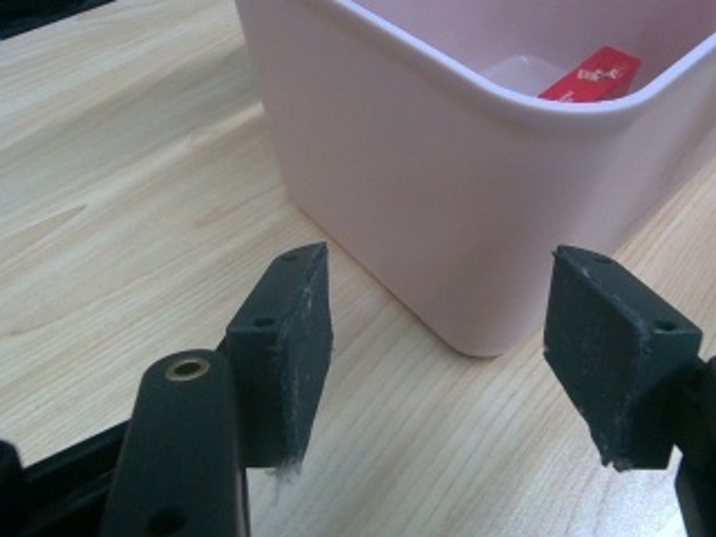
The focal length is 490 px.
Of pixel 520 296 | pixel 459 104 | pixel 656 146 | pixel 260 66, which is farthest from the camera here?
pixel 260 66

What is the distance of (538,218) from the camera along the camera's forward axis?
0.13m

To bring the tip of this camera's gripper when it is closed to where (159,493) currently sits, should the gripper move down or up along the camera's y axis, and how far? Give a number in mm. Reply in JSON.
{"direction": "down", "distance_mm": 16}

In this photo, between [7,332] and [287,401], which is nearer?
[287,401]

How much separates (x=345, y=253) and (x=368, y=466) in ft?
0.33

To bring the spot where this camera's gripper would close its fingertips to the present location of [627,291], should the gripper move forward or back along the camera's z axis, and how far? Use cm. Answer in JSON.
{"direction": "back", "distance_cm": 3.2}

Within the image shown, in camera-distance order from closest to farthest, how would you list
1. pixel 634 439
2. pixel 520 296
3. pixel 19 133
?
pixel 634 439 < pixel 520 296 < pixel 19 133

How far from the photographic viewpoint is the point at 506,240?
0.429ft

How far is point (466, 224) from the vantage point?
13.4 centimetres

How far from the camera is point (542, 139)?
0.348 feet

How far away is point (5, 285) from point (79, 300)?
3.8 centimetres

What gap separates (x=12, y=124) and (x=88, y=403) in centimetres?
20.5

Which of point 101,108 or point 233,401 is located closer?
point 233,401

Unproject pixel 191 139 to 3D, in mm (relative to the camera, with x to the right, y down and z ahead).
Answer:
(-97, -76, 293)

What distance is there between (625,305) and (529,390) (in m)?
0.13

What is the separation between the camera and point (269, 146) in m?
0.29

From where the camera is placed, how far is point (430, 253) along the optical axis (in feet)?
0.55

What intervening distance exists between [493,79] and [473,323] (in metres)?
0.21

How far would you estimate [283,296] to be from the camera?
0.09 metres

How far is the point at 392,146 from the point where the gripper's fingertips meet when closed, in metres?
0.05

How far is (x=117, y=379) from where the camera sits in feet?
0.67

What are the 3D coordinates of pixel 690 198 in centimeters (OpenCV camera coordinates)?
(18.0, -3.8, 24.8)

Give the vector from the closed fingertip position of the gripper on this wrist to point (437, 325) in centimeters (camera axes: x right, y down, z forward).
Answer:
(1.4, 1.6, 8.6)

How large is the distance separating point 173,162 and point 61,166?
0.06 meters

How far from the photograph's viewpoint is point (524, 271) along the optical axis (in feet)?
0.47

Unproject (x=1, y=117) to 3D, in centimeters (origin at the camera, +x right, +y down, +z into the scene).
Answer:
(-21.7, -9.2, 31.3)

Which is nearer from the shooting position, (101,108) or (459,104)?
(459,104)
